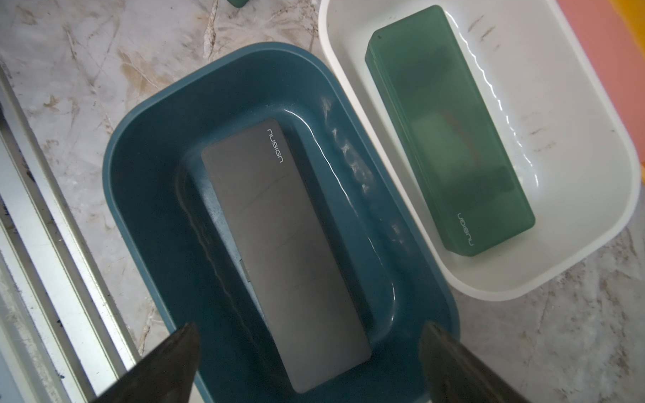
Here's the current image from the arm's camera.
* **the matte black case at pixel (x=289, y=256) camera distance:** 19.1 cm
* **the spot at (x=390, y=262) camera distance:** 21.4 cm
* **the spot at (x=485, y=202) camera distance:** 20.8 cm
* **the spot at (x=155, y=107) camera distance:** 14.9 cm
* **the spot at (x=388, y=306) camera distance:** 21.9 cm
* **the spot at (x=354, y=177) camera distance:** 19.9 cm
